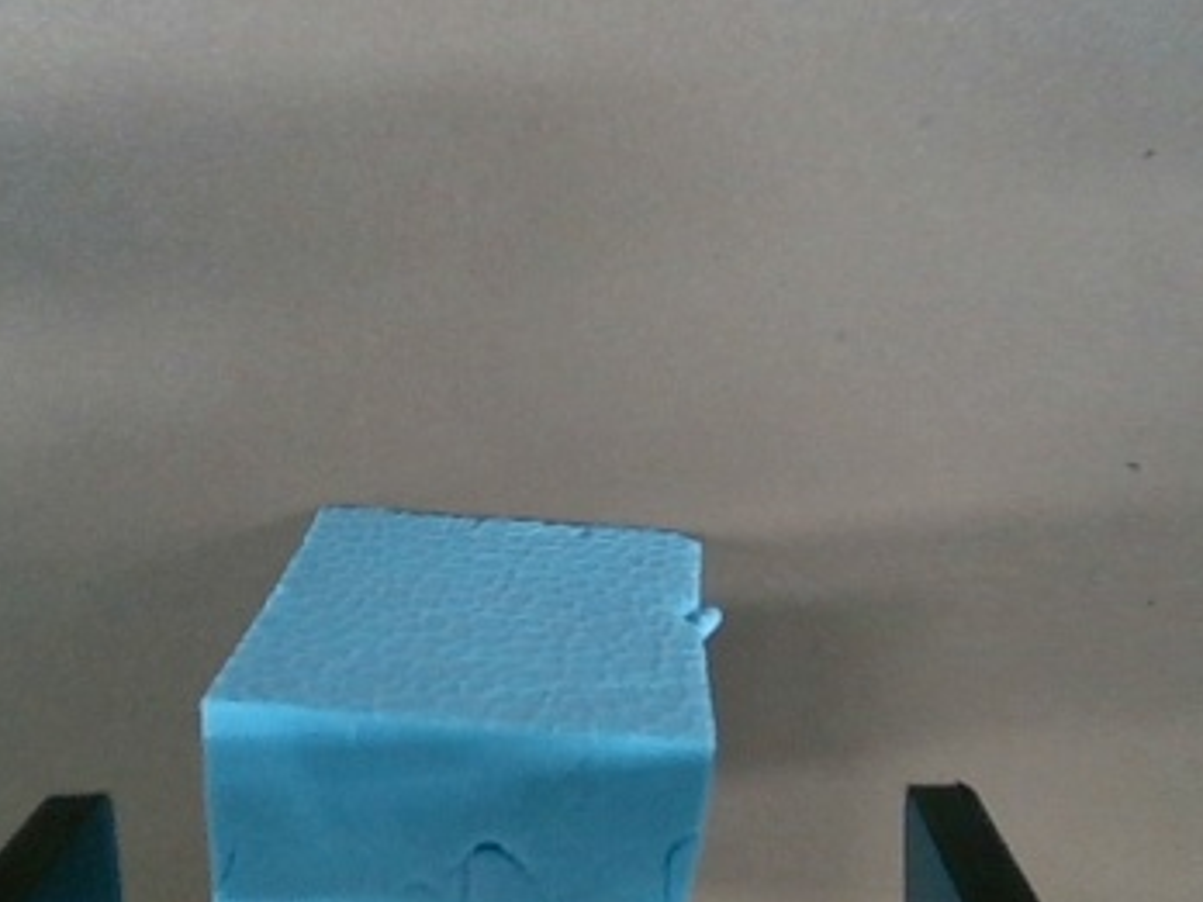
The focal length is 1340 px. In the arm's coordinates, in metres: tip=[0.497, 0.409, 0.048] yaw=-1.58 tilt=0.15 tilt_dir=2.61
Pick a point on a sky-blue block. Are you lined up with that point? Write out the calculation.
Sky-blue block: pixel (461, 737)
Going straight down, the gripper lands at: (515, 817)
Offset right in the image ≈ -0.003 m
Offset up in the image ≈ 0.019 m
Image right, in the arm's axes = (cos(yaw), sin(yaw)) = (cos(-1.58), sin(-1.58)) = (-0.009, -1.000)
Image up, in the arm's axes = (-sin(yaw), cos(yaw)) = (1.000, -0.009)
Move = offset right × image right + offset up × image up = -0.003 × (-0.009, -1.000) + 0.019 × (1.000, -0.009) = (0.019, 0.003) m
Goal = tip + move = (0.497, 0.409) + (0.019, 0.003) = (0.516, 0.412) m
Length of the move = √(0.019² + 0.003²) = 0.019 m
Lined up (within 0.02 m)? 0.019 < 0.02, so yes
